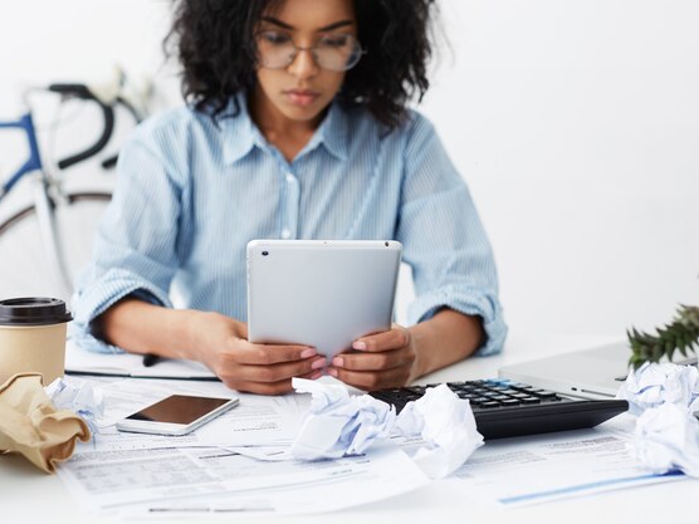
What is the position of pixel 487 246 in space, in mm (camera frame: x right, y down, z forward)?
(221, -24, 1427)

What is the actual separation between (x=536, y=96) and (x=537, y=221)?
0.36m

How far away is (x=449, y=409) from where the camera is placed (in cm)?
67

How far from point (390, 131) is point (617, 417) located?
816 mm

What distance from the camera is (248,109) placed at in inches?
59.3

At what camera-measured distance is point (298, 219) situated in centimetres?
148

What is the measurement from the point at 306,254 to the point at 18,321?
0.28m

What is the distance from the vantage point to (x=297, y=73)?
4.31 feet

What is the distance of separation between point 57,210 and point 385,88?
58.3 inches

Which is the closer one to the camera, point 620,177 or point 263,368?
point 263,368

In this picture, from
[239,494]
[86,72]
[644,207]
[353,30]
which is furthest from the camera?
[86,72]

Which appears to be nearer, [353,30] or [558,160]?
[353,30]

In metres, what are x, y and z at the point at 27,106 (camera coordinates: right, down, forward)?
(-0.96, -0.46, 2.64)

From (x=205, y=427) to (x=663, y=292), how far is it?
78.0 inches

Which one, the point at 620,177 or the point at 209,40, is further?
the point at 620,177

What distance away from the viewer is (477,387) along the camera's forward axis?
32.4 inches

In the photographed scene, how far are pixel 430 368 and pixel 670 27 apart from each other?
1.65 m

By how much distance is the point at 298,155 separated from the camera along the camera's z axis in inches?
58.4

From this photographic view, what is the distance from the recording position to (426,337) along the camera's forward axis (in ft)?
3.58

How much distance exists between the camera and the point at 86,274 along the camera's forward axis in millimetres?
1286

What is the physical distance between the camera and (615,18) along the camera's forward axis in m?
2.41

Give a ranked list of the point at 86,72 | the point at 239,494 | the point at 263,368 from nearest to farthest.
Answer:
the point at 239,494
the point at 263,368
the point at 86,72

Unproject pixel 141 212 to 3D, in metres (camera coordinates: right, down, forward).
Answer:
(-0.32, -0.08, 1.36)
